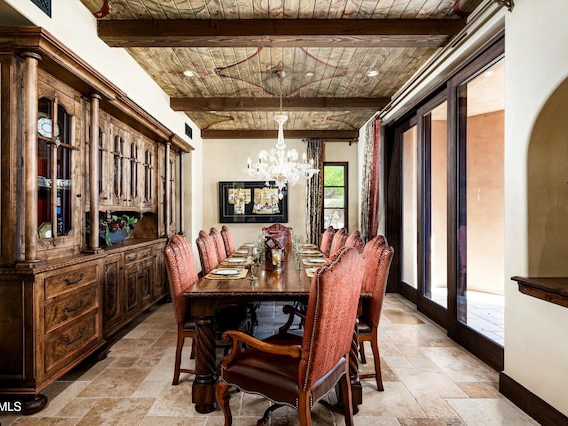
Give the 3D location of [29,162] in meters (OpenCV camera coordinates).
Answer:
(-1.65, -0.33, 2.00)

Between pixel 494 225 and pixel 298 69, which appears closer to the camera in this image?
pixel 298 69

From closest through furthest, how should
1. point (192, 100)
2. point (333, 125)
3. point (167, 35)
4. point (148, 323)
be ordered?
point (167, 35)
point (148, 323)
point (192, 100)
point (333, 125)

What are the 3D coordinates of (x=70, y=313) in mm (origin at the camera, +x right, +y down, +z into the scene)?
(-1581, 743, 2288)

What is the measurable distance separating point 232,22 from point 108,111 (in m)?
1.54

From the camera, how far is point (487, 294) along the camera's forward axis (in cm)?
457

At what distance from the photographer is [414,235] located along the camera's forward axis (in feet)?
15.4

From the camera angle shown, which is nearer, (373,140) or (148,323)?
(148,323)

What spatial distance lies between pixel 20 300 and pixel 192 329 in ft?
3.64

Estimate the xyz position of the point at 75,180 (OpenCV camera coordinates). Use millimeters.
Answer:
(-1699, -265, 2519)

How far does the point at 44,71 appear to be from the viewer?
2206 mm

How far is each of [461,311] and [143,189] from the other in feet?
12.7

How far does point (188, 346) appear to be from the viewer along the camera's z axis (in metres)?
3.08

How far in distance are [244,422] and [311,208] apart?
193 inches

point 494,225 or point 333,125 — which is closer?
point 494,225

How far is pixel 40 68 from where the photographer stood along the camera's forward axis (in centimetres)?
217

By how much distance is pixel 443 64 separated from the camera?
10.6 ft

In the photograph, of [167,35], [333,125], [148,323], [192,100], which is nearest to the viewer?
[167,35]

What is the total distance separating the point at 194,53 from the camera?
334 centimetres

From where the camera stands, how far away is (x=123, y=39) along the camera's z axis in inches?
107

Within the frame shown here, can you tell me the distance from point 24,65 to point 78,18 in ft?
2.40

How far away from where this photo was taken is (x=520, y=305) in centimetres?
217

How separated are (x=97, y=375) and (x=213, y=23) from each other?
3.06 m
